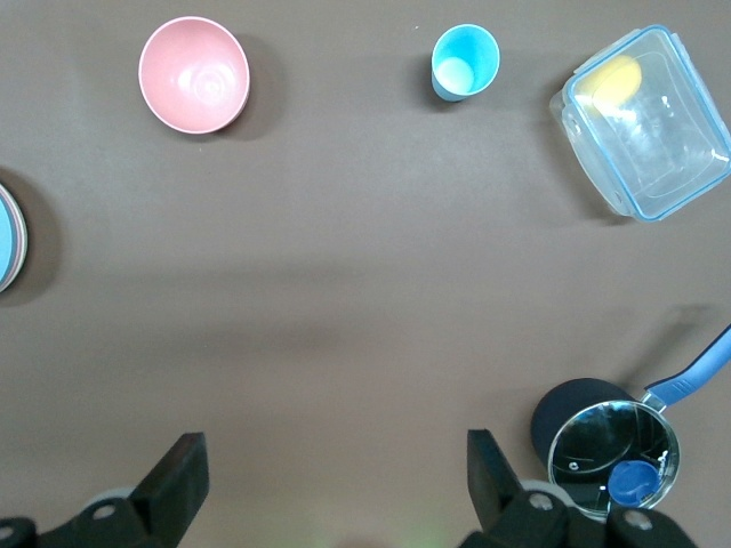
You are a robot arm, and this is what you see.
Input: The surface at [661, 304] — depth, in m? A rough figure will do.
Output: roughly 0.62 m
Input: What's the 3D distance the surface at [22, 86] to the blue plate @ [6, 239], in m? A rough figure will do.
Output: roughly 0.21 m
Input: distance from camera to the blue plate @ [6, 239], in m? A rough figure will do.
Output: roughly 0.57 m
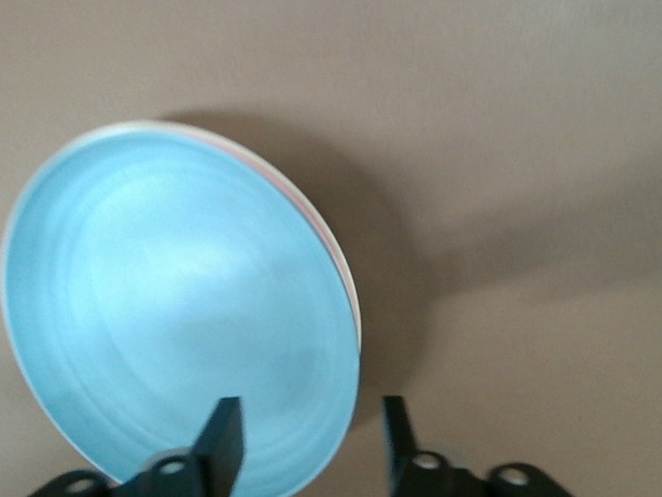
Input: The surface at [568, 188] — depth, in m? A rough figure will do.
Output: roughly 0.21 m
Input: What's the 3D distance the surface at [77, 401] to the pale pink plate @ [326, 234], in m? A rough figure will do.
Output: roughly 0.17 m
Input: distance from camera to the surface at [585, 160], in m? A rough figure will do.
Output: roughly 0.21 m
